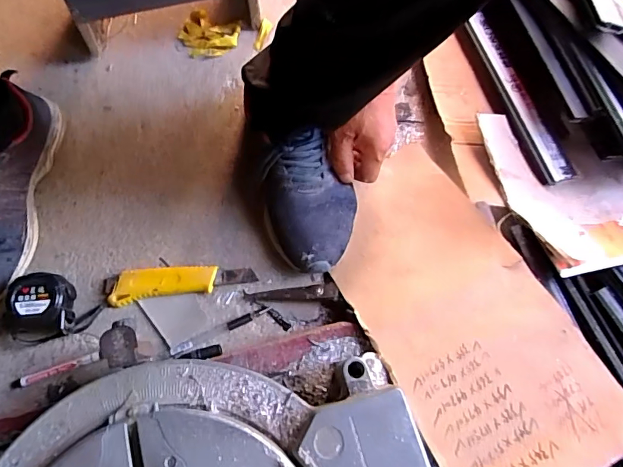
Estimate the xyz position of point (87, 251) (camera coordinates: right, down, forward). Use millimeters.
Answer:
(-278, 22, 558)

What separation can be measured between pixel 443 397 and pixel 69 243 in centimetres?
46.8

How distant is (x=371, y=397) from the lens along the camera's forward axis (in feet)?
1.37

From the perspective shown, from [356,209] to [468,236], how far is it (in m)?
0.13

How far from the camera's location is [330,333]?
19.80 inches

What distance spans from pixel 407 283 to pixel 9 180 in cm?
46.7

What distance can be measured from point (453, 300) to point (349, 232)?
5.48 inches

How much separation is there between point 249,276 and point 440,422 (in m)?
0.26

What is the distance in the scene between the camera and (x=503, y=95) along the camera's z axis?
641 millimetres

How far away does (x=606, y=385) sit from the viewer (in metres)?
0.45

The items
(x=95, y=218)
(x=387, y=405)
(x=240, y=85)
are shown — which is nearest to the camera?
(x=387, y=405)

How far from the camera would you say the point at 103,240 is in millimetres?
564

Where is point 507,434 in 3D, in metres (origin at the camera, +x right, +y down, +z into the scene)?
(0.184, 0.188, 0.440)

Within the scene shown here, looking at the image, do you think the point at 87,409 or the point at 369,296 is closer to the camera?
the point at 87,409

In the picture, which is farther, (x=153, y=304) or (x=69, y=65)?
(x=69, y=65)

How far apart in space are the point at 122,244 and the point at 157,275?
7.4 cm

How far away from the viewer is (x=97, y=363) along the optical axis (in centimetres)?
50.6

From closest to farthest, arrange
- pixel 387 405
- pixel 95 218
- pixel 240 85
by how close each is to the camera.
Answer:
pixel 387 405, pixel 95 218, pixel 240 85

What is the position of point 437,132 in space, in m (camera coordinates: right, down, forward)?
(0.167, -0.134, 0.621)

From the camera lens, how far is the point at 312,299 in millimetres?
540

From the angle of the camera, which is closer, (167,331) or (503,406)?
(503,406)

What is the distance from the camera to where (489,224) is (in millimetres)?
535

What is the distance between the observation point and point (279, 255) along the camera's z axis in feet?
1.84
